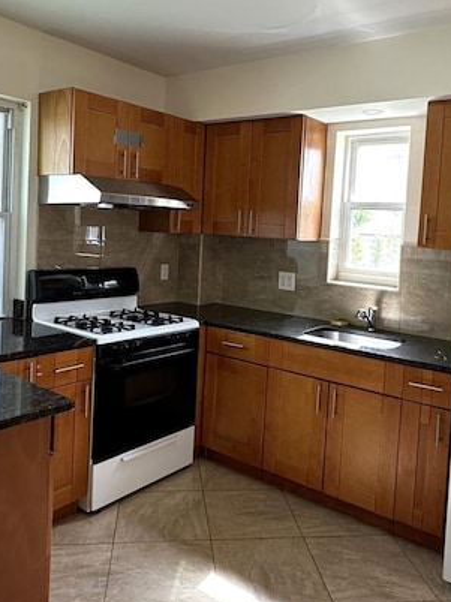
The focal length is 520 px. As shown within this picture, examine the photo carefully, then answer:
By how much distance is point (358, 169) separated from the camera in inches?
134

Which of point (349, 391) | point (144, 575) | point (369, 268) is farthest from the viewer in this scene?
point (369, 268)

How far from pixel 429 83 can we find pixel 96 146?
5.94ft

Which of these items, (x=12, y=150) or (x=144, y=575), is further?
(x=12, y=150)

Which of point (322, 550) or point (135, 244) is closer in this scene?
point (322, 550)

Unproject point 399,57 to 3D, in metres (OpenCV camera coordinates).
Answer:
(0.92, -1.30, 2.66)

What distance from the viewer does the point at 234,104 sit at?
10.9 ft

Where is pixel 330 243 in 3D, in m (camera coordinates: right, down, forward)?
(0.71, -0.41, 3.48)

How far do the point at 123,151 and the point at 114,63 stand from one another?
2.32ft

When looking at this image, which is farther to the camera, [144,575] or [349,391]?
[349,391]

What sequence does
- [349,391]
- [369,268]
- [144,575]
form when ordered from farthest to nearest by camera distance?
[369,268] > [349,391] > [144,575]

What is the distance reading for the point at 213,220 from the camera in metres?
3.58

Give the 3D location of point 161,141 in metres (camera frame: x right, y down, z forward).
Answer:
(-0.41, -1.04, 3.28)

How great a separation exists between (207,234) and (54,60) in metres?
1.52

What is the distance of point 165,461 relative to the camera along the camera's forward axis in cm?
322

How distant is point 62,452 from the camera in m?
2.62

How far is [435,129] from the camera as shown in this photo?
8.73 ft

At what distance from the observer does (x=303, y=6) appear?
236 centimetres

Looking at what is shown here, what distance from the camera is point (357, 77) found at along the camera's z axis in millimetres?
2809

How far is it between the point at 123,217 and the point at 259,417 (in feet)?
5.19

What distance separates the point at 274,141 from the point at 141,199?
0.98 meters

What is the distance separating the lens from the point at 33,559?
1829 mm

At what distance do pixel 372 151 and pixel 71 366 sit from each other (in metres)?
2.26
